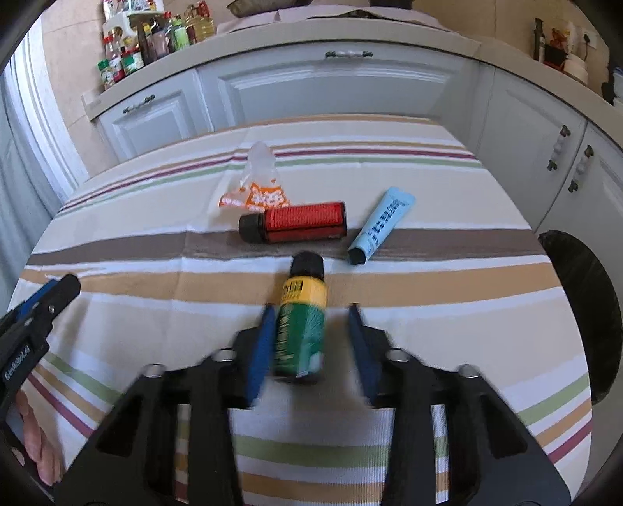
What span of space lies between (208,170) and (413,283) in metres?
0.242

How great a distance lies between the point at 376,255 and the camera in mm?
152

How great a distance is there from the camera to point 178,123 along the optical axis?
546 millimetres

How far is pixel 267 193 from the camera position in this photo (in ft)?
0.593

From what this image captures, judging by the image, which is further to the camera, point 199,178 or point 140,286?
point 199,178

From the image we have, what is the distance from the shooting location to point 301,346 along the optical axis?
9.9 cm

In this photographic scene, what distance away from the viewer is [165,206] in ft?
0.704

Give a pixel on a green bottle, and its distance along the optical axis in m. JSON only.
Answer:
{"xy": [302, 326], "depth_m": 0.104}

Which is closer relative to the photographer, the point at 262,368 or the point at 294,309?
the point at 262,368

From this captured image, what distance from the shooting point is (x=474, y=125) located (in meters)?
0.562

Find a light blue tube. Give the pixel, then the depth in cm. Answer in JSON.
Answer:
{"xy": [379, 226], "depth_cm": 14.8}

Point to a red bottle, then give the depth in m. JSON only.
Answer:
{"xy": [300, 226], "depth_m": 0.150}

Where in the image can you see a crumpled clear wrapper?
(259,183)

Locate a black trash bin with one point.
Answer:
[584, 310]

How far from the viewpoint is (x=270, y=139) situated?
0.283 metres

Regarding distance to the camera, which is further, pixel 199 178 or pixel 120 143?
pixel 120 143

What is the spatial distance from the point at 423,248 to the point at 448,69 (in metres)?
0.672

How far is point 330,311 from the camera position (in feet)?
0.430

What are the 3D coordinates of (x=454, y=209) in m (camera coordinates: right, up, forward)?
(0.118, 0.034, 0.173)

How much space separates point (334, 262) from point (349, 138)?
0.185m

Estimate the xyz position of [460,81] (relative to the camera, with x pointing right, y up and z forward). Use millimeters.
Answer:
(437, 502, 476)

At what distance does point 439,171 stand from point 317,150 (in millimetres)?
133

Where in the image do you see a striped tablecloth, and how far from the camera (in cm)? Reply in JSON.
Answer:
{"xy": [129, 249], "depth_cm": 17.9}
